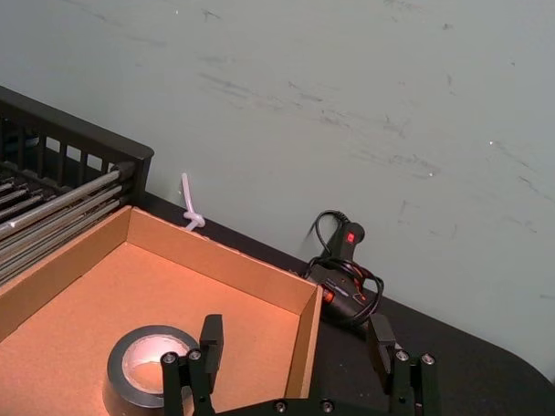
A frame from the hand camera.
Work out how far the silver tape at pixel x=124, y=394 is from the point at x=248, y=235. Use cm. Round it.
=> ~26 centimetres
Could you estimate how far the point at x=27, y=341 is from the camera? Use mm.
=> Around 234 millimetres.
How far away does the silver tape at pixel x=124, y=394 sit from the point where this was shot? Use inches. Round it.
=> Roughly 8 inches.
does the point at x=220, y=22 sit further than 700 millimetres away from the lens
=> no
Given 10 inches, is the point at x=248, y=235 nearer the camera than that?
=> no
